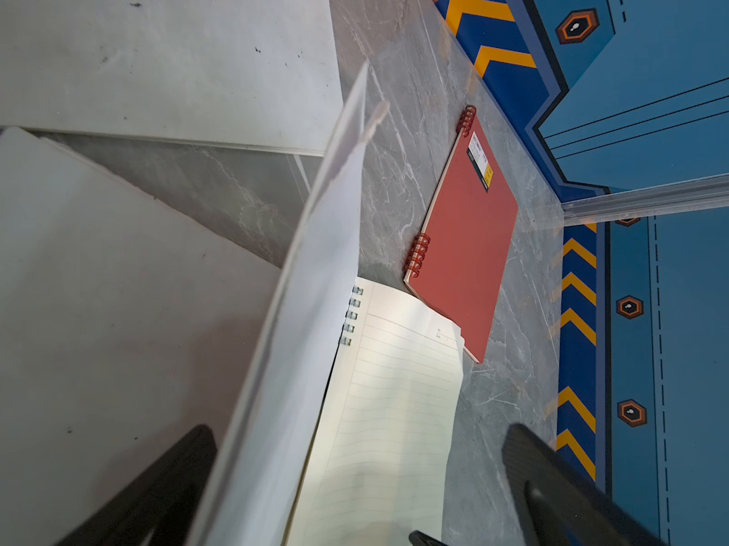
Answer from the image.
* **the spot at x=170, y=305 camera range:** 0.16 m.
* **the spot at x=230, y=73 distance to camera:** 0.18 m.
* **the spot at x=392, y=437 depth from viewpoint:** 0.28 m.
* **range to the spot at x=248, y=159:** 0.20 m.
* **depth of the spot at x=199, y=439:** 0.09 m.
* **straight-line distance the spot at x=392, y=437 to the spot at x=415, y=254:** 0.16 m.
* **point-to-point distance the spot at x=248, y=159–the spot at x=5, y=209:** 0.11 m.
